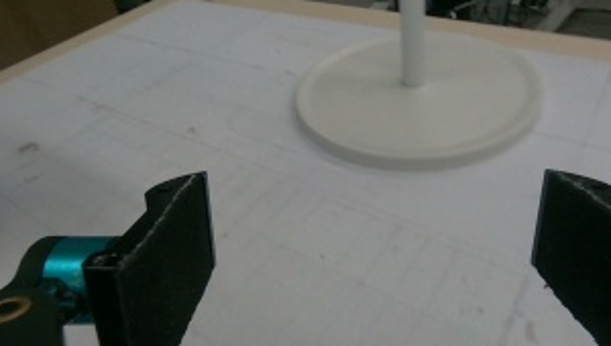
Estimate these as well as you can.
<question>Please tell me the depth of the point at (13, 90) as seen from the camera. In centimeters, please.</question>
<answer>52.6 cm.</answer>
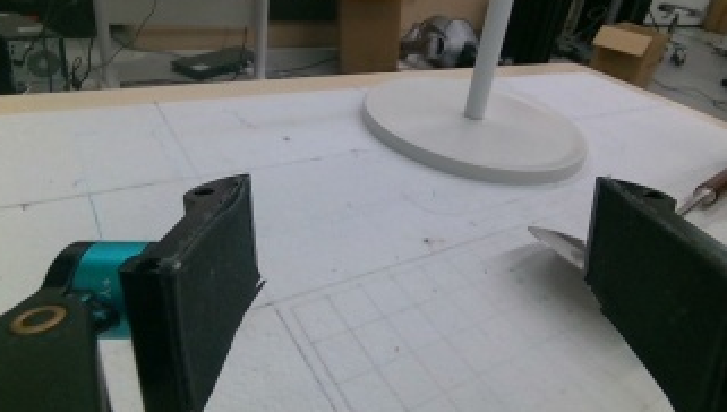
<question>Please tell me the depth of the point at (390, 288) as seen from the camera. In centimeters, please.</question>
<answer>26.5 cm.</answer>
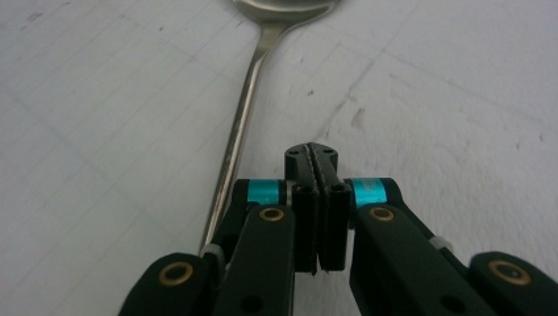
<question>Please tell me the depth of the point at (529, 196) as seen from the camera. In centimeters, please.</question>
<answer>11.0 cm.</answer>
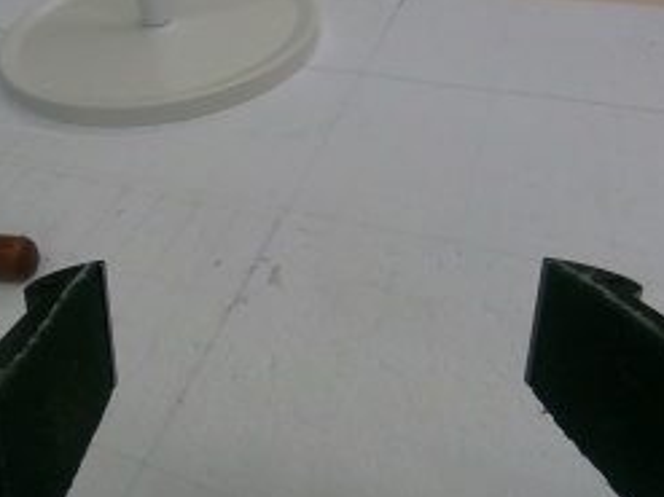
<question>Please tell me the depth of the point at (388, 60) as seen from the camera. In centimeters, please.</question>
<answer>35.9 cm.</answer>
